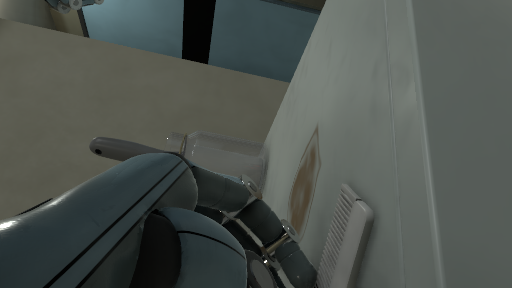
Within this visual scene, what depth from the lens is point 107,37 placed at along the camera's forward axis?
3782 millimetres

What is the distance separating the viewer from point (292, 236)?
0.207 m

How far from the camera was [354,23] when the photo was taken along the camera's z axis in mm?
239

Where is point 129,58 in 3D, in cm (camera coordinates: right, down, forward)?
(-80.9, -54.7, 246.1)

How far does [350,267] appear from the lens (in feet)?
0.529

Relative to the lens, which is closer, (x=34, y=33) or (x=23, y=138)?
(x=23, y=138)

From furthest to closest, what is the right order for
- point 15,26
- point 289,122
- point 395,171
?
point 15,26
point 289,122
point 395,171

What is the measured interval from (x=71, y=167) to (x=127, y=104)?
488 millimetres

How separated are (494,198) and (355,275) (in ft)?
0.205

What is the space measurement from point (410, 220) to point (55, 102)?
7.954 ft

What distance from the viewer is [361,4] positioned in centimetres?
23.3

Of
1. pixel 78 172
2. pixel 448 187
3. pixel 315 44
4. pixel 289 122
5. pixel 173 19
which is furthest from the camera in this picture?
pixel 173 19

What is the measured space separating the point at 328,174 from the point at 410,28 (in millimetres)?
98

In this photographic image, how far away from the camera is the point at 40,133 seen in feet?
6.923

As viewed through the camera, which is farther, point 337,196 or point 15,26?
point 15,26

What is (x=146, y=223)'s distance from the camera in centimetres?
10.4

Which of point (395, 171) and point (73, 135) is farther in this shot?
point (73, 135)

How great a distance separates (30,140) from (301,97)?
7.010 ft

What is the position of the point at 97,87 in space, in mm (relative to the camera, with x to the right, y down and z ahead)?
(-954, -340, 2316)

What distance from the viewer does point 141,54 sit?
8.183 ft

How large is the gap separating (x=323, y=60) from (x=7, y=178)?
213.7cm

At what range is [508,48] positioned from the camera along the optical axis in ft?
0.540

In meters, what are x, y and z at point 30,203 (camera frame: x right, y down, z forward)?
(-1.129, 0.298, 1.926)
